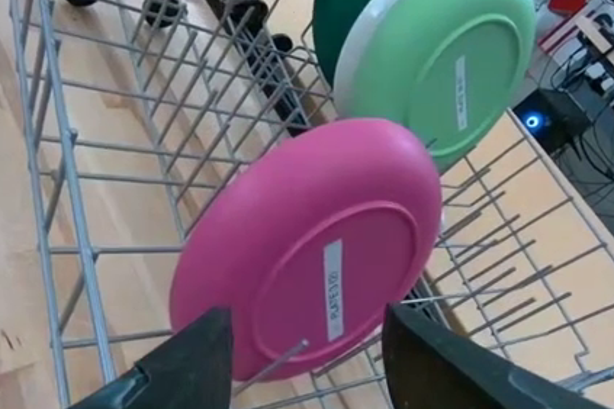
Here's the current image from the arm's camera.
Viewed through the wrist-mounted camera, the white plate at x=365, y=25 is displaced vertically from the gripper's boresight by 97 millimetres up.
In this image, the white plate at x=365, y=25 sits on the gripper's right.
Only counting the approach direction, the white plate at x=365, y=25 is forward of the fingertip plane by 389 millimetres.
